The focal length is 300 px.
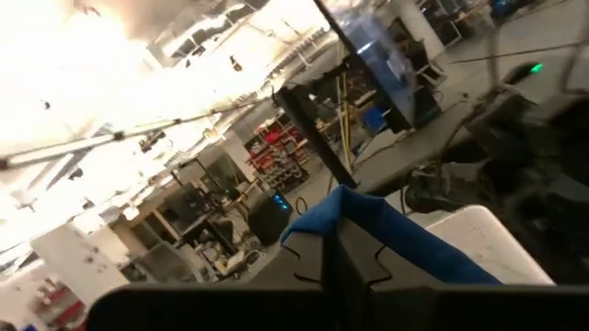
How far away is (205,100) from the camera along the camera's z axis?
473.2 cm

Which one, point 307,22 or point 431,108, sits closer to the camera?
point 431,108

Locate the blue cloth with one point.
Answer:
(363, 221)

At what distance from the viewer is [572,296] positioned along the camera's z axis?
0.034 metres

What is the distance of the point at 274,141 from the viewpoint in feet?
16.899

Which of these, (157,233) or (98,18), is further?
(157,233)

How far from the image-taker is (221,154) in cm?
496.3

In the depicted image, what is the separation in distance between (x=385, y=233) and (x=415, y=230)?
0.013 meters

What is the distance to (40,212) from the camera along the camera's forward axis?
4280 mm

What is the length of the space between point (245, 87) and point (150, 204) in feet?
7.832

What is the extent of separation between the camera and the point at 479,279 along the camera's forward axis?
110mm

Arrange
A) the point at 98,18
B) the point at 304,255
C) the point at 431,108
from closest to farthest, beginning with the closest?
the point at 304,255 → the point at 431,108 → the point at 98,18

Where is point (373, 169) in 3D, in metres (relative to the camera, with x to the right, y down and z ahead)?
(0.254, 0.005, 0.997)

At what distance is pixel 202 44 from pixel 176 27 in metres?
0.406

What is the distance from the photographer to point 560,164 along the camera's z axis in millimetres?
299

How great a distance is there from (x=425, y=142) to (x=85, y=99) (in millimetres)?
4191

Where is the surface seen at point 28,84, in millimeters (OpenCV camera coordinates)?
(-2851, -895, 3134)

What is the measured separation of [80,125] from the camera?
12.810ft
